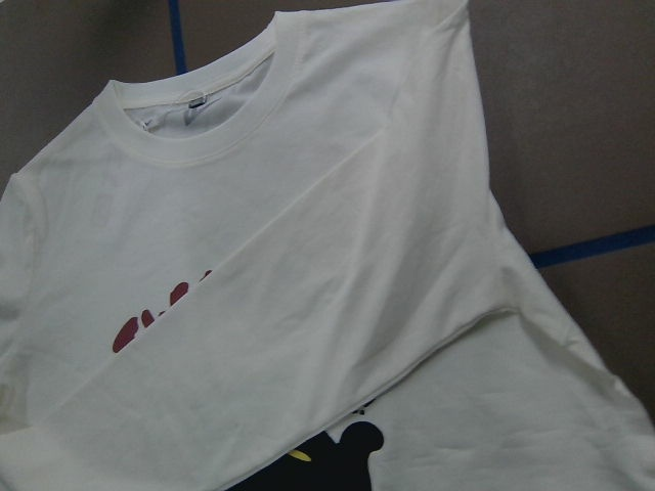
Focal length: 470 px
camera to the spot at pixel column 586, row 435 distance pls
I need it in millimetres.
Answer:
~270 mm.
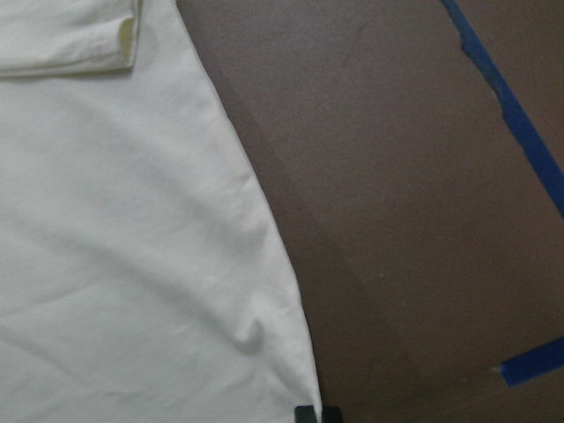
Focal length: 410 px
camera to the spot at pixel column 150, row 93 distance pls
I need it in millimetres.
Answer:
~223 mm.
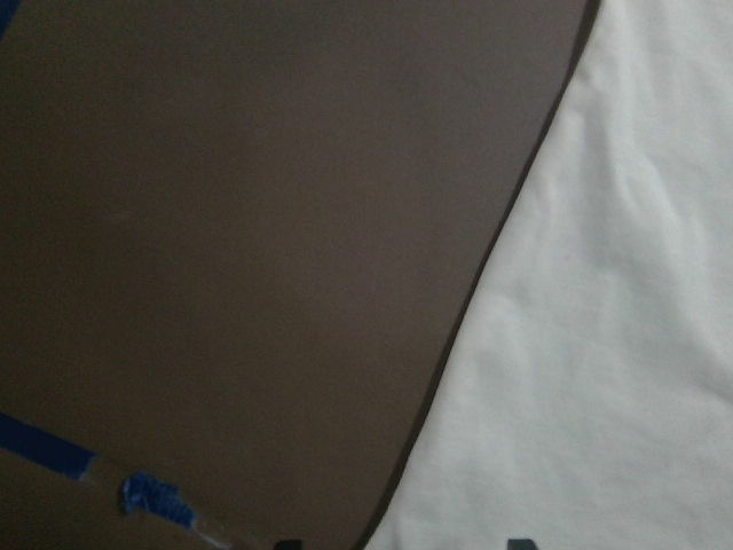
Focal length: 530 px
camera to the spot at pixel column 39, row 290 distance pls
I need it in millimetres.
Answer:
~170 mm.
